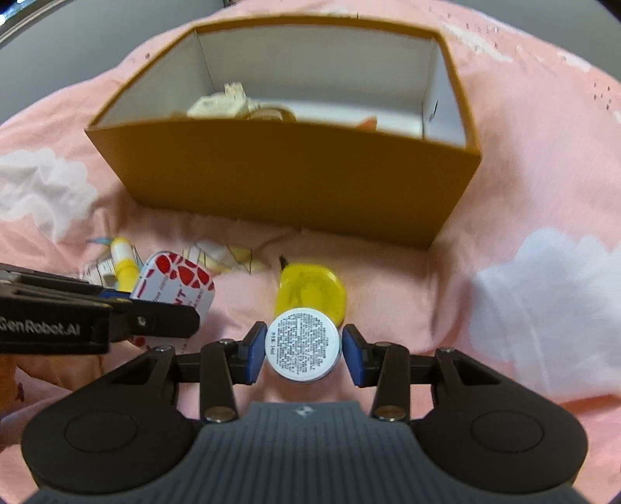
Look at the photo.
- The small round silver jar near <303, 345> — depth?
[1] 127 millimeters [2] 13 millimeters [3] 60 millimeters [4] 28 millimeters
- 1
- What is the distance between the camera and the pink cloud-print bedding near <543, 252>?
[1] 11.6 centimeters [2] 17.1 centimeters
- 1
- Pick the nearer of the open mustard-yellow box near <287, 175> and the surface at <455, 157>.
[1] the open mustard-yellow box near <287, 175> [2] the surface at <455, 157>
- 2
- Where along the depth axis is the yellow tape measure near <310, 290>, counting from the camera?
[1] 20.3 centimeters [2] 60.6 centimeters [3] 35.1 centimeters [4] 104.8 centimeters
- 1
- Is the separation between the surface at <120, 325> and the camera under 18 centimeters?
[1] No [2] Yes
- 2
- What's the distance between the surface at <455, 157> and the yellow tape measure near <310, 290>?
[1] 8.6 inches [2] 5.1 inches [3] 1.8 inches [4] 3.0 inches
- 2
